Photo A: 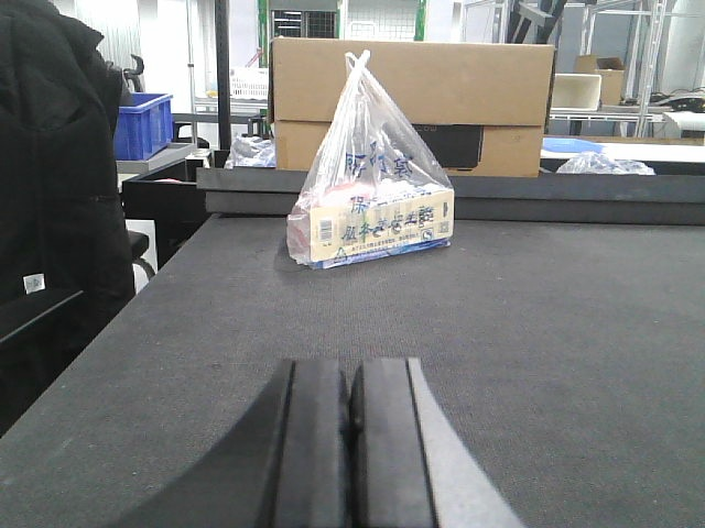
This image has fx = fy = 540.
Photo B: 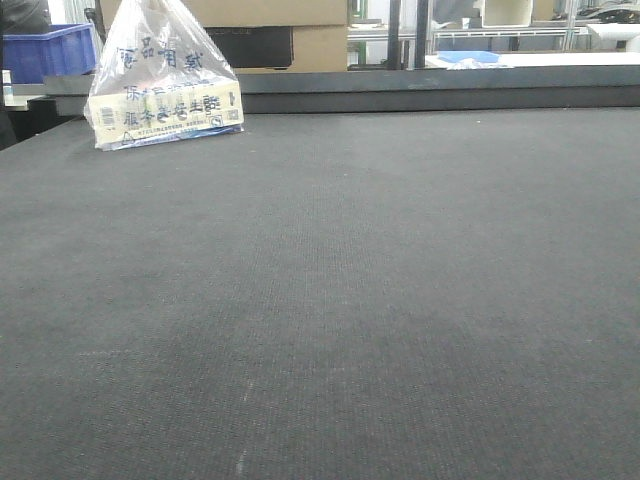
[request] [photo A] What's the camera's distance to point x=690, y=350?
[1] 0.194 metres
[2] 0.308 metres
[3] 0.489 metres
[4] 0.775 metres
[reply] 3
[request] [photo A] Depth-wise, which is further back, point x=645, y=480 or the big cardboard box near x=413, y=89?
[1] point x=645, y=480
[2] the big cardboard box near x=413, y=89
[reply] 2
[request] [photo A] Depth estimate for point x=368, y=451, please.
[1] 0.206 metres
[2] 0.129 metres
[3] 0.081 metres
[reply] 3
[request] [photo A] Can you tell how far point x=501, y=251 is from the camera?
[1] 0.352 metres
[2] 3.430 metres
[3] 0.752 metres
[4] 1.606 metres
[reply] 3
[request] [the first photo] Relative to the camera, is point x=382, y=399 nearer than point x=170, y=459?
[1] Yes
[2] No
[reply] 1
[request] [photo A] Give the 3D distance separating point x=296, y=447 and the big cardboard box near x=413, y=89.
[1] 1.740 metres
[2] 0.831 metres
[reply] 2
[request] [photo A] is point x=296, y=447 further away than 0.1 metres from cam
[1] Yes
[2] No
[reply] 2
